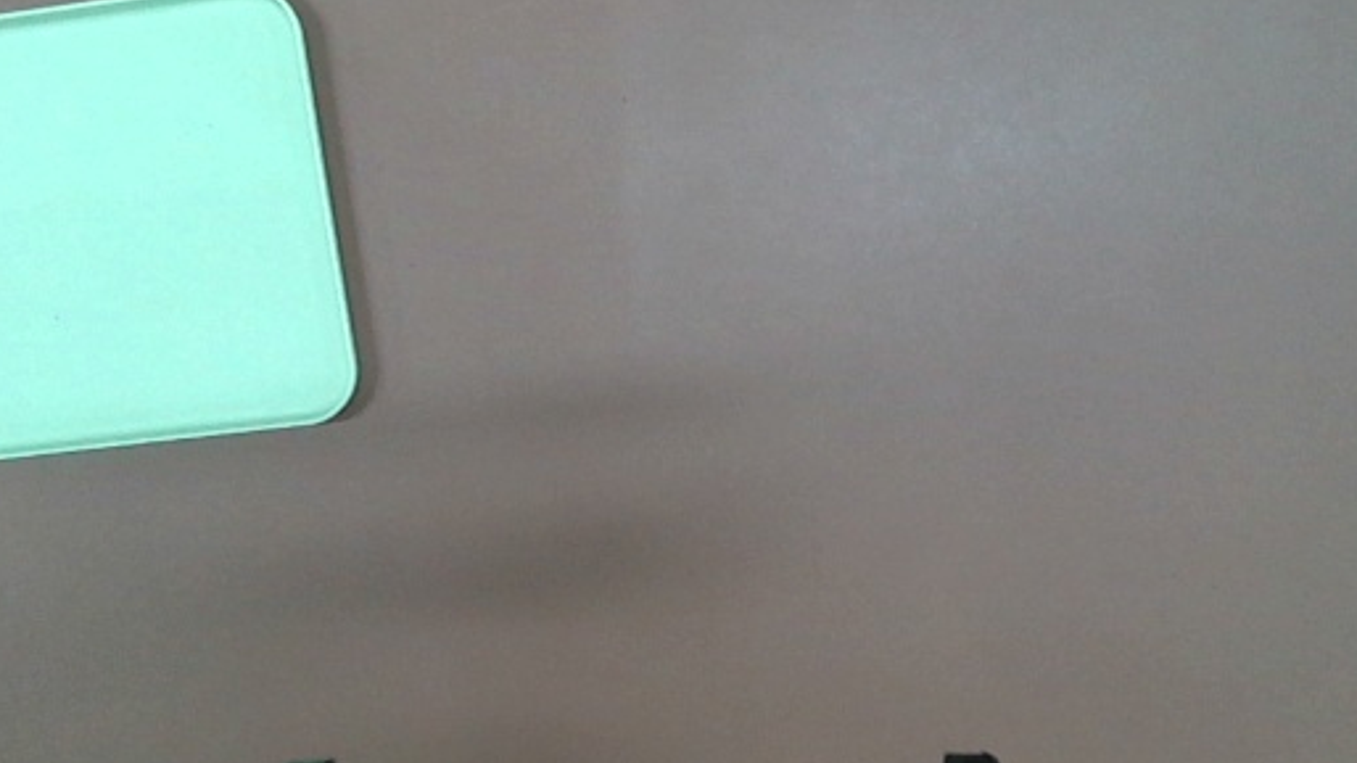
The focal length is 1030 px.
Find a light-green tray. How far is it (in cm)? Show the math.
Position in the image: (104, 265)
Edge pixels: (62, 9), (111, 444)
Apparent size = √((111 − 62)² + (444 − 9)²) = 438 px
Real size ≈ 26.6 cm
Depth = focal length × real size ÷ apparent size = 1030 × 26.6 ÷ 438 = 62.6 cm
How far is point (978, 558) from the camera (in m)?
0.628
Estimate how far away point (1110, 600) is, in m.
0.626
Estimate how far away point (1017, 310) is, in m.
0.603
